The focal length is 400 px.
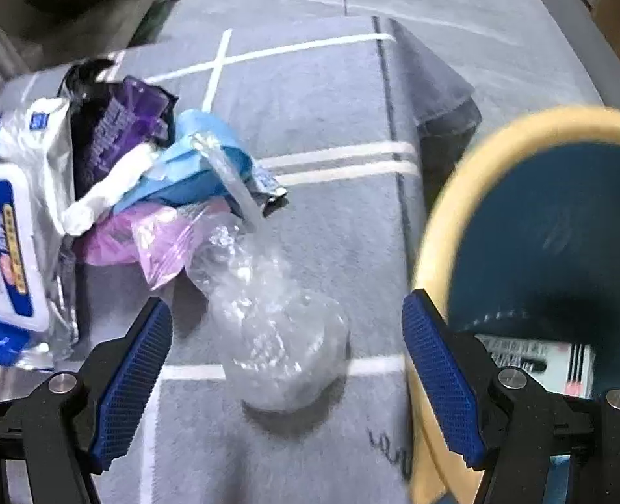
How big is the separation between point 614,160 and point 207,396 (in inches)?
11.09

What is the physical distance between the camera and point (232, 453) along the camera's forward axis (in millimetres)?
176

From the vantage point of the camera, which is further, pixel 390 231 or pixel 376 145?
pixel 376 145

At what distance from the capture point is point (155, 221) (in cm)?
18.5

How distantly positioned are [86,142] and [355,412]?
0.697 ft

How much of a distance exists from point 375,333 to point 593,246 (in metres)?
0.214

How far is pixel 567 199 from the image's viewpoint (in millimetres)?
235

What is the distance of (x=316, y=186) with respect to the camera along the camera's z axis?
9.22 inches

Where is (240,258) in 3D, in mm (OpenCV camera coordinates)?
(-29, 3, 170)

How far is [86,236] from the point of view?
0.755 feet

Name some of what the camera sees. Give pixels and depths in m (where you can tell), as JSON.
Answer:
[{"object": "purple wrapper", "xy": [120, 132], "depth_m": 0.211}, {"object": "wipes pack", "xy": [8, 237], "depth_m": 0.173}, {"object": "crumpled clear plastic wrapper", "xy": [273, 322]}]

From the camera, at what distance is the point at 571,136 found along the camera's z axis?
0.196 metres

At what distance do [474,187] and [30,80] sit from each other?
1.536ft

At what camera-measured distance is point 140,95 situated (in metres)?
0.211

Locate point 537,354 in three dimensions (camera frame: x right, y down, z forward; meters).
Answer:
(0.220, 0.106, 0.335)

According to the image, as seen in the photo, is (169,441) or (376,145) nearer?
(169,441)

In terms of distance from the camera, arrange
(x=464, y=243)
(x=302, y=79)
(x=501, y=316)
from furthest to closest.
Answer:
(x=501, y=316) → (x=302, y=79) → (x=464, y=243)

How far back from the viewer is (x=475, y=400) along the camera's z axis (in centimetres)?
7.5
